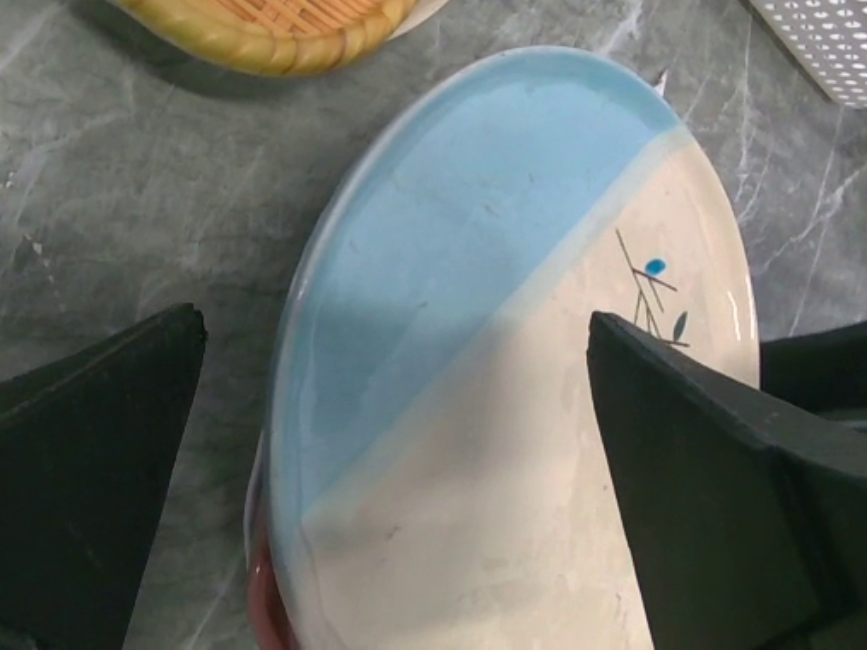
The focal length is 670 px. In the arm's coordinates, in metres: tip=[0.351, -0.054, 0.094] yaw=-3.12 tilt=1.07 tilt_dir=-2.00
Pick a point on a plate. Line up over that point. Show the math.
Plate: pixel (537, 195)
Spot straight below the gripper: (373, 320)
Gap right in the picture ~ 0.059 m
Gap up in the picture ~ 0.033 m
Picture right, in the arm's axes = (cos(yaw), sin(yaw)) = (cos(-3.12), sin(-3.12)) = (-1.000, -0.022)
Picture up, in the arm's axes = (-sin(yaw), cos(yaw)) = (0.022, -1.000)
Move = gap right * picture right + gap up * picture up = 0.059 * (-1.000, -0.022) + 0.033 * (0.022, -1.000) = (-0.058, -0.034) m
New position = tip + move = (0.351, -0.054) + (-0.058, -0.034) = (0.293, -0.088) m
Length of the move = sqrt((-0.058)**2 + (-0.034)**2) = 0.067 m
Already lined up (within 0.02 m)? 0.067 >= 0.02, so no
